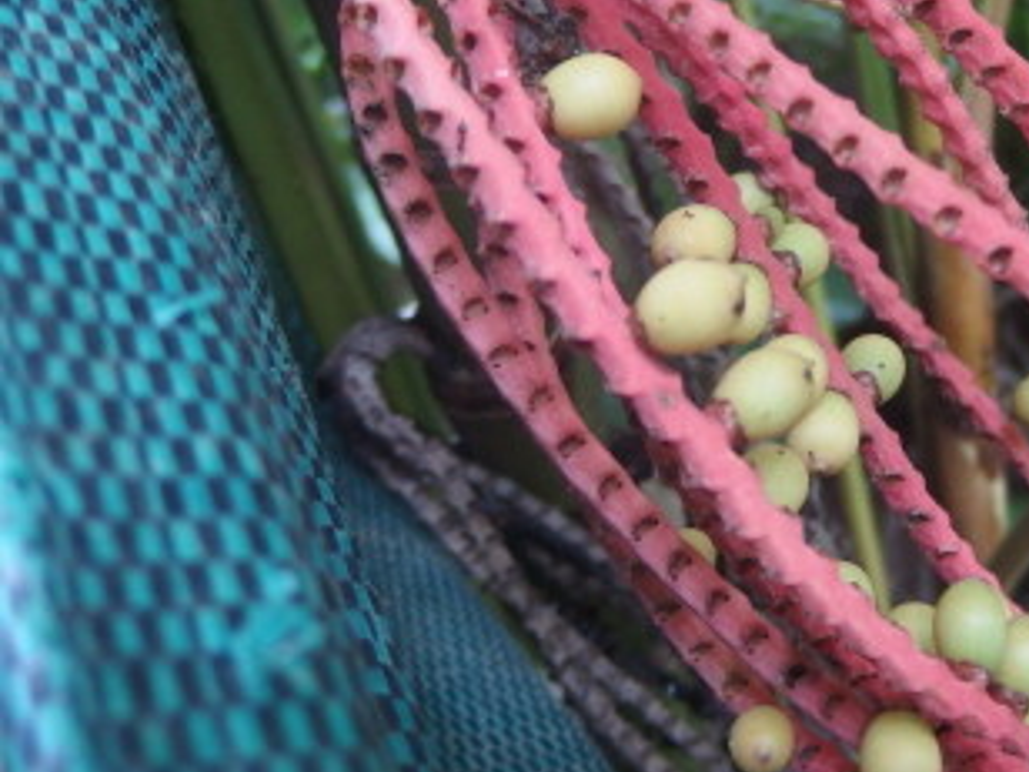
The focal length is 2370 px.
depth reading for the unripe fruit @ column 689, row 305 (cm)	26.7
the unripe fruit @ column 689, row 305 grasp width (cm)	1.0
